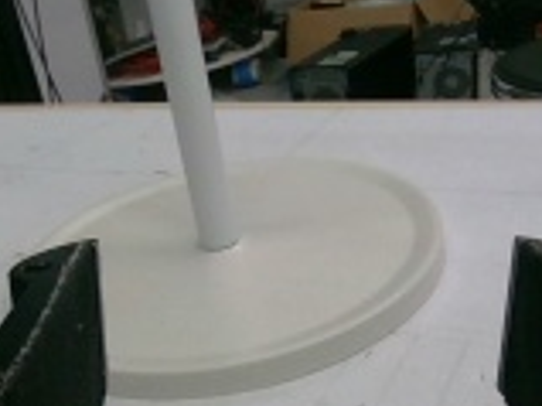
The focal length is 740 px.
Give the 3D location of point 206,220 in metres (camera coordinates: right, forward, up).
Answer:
(-0.031, 0.346, -0.008)

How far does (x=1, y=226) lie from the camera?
0.451 meters

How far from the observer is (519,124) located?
1.537 feet

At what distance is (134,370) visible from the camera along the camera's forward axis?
272 millimetres

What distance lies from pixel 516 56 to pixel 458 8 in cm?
156.9

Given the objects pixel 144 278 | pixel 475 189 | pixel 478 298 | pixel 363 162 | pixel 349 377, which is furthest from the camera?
pixel 363 162

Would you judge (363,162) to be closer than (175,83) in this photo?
No

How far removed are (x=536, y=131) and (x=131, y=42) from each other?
293.5 cm

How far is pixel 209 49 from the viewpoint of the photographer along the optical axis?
3.092m

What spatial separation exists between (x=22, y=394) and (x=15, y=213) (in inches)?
16.77

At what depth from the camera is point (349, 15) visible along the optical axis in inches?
106.15

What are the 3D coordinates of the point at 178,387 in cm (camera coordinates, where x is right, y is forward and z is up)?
(-3.4, 26.8, -6.8)

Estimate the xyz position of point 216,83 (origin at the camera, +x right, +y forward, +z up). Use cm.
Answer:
(-23.1, 310.9, 48.8)

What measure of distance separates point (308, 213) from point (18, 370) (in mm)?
305

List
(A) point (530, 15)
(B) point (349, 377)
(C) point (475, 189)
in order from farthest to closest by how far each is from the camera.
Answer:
(A) point (530, 15), (C) point (475, 189), (B) point (349, 377)

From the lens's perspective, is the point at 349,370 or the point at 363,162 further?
the point at 363,162

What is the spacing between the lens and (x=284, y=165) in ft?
1.436

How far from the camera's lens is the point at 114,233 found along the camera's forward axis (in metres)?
0.390

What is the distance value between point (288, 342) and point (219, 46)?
2944 millimetres

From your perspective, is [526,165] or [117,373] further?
[526,165]

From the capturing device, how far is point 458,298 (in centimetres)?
30.5

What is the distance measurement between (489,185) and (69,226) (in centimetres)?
22.6

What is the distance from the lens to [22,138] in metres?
0.621
